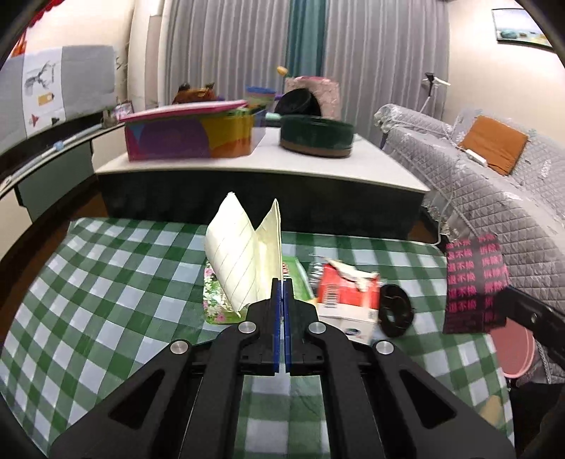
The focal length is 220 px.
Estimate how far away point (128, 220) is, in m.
0.33
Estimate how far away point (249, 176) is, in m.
0.29
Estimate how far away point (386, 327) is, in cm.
19.4
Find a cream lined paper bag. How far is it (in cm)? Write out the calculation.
Location: (244, 257)
Opposite edges: (206, 254), (281, 252)
Size in pixels = sqrt((281 - 206)^2 + (254 - 252)^2) = 75 px
Actual size: about 5.2 cm
Distance from the camera = focal length * actual size / size in pixels = 220 * 5.2 / 75 = 15.3 cm
